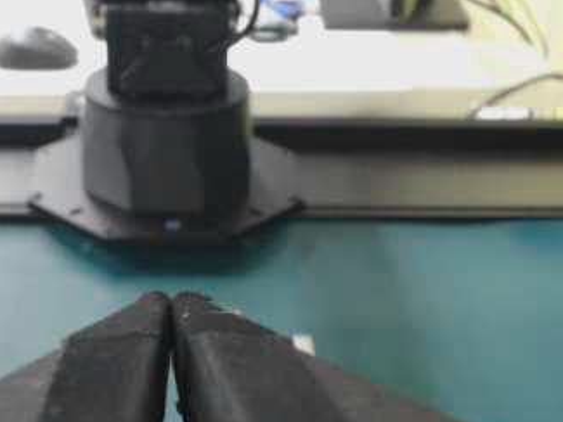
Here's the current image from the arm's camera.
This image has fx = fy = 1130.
In this picture, how far from the camera is the spot at (165, 210), in m? Return JSON.
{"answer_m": 0.750}
Need depth of the spot at (89, 270) from the camera. I need it in m. Return JSON.
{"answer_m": 0.730}
how much further back is the spot at (274, 106) compared to the spot at (252, 161)
I need it in m. Return JSON.
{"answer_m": 0.215}
what depth is the spot at (165, 242) at
I need it in m. Return JSON.
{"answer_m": 0.744}
The spot at (187, 140) — depth, in m? Return JSON.
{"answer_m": 0.726}
Guess how far the spot at (362, 358) is from the lens. I need it in m. Return JSON.
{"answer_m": 0.660}
